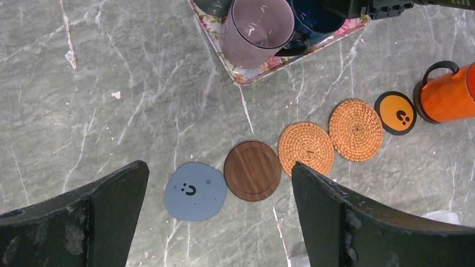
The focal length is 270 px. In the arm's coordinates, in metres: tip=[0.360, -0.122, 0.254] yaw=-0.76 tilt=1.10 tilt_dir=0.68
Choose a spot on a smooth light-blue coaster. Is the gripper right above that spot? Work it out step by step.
Smooth light-blue coaster: pixel (196, 189)
Where the gripper would land: (183, 177)
Offset right in the picture ≈ 0.019 m
Offset up in the picture ≈ -0.016 m
Picture right, in the arm's axes = (cos(yaw), sin(yaw)) = (cos(-0.76), sin(-0.76)) = (0.725, -0.689)
Picture up, in the arm's axes = (-sin(yaw), cos(yaw)) = (0.689, 0.725)
Move = offset right × picture right + offset up × picture up = 0.019 × (0.725, -0.689) + (-0.016) × (0.689, 0.725) = (0.003, -0.025) m
Target = tip + move = (0.360, -0.122) + (0.003, -0.025) = (0.363, -0.147) m
Distance to move = √(0.003² + (-0.025)²) = 0.025 m
Lined up (within 0.02 m)? 0.025 ≥ 0.02, so no
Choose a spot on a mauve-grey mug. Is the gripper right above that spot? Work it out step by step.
Mauve-grey mug: pixel (259, 24)
Where the gripper would land: (183, 177)
Offset right in the picture ≈ 0.098 m
Offset up in the picture ≈ 0.227 m
Picture right, in the arm's axes = (cos(yaw), sin(yaw)) = (cos(-0.76), sin(-0.76)) = (0.725, -0.689)
Picture up, in the arm's axes = (-sin(yaw), cos(yaw)) = (0.689, 0.725)
Move = offset right × picture right + offset up × picture up = 0.098 × (0.725, -0.689) + 0.227 × (0.689, 0.725) = (0.227, 0.097) m
Target = tip + move = (0.360, -0.122) + (0.227, 0.097) = (0.587, -0.025) m
Distance to move = √(0.227² + 0.097²) = 0.247 m
Lined up (within 0.02 m)? 0.247 ≥ 0.02, so no
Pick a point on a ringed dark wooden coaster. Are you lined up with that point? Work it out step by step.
Ringed dark wooden coaster: pixel (251, 165)
Where the gripper would land: (183, 177)
Offset right in the picture ≈ 0.100 m
Offset up in the picture ≈ 0.021 m
Picture right, in the arm's axes = (cos(yaw), sin(yaw)) = (cos(-0.76), sin(-0.76)) = (0.725, -0.689)
Picture up, in the arm's axes = (-sin(yaw), cos(yaw)) = (0.689, 0.725)
Move = offset right × picture right + offset up × picture up = 0.100 × (0.725, -0.689) + 0.021 × (0.689, 0.725) = (0.087, -0.054) m
Target = tip + move = (0.360, -0.122) + (0.087, -0.054) = (0.447, -0.176) m
Distance to move = √(0.087² + (-0.054)²) = 0.102 m
Lined up (within 0.02 m)? 0.102 ≥ 0.02, so no
